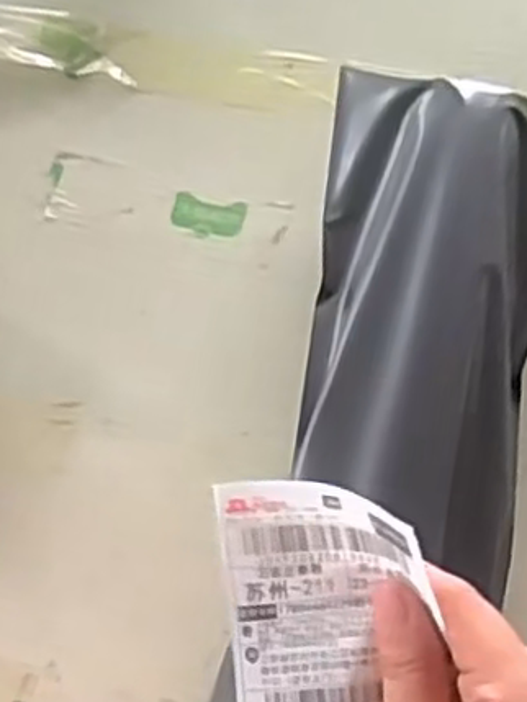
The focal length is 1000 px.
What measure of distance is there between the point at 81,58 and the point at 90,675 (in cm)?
35.6

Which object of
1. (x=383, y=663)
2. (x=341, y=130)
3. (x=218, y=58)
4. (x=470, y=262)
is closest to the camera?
(x=383, y=663)

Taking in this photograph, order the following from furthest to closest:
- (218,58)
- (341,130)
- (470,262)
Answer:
1. (218,58)
2. (341,130)
3. (470,262)

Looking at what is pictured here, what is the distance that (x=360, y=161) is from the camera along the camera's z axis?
0.531 m

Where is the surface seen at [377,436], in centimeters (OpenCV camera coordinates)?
(5.0, 3.9, 45.1)

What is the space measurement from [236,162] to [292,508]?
30.4 centimetres

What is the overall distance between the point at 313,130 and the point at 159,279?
124 mm

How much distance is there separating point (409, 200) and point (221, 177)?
121mm

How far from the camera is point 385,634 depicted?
311mm

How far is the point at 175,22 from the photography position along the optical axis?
0.628m

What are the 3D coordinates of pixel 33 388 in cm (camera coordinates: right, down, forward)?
(-12.3, 2.0, 52.4)

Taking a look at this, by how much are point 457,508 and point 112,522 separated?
16.9 cm

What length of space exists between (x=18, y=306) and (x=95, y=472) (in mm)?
103

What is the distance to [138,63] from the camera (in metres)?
0.607

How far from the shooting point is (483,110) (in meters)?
0.523

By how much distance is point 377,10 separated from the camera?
2.102ft

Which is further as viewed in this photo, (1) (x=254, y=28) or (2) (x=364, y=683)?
(1) (x=254, y=28)

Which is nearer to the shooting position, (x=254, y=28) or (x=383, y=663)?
(x=383, y=663)

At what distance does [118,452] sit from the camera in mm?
512

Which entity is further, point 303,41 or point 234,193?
point 303,41

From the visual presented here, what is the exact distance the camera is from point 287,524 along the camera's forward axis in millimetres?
324

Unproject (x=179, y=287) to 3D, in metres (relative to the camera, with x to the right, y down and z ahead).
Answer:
(-0.047, -0.034, 0.549)

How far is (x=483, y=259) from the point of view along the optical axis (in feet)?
1.621
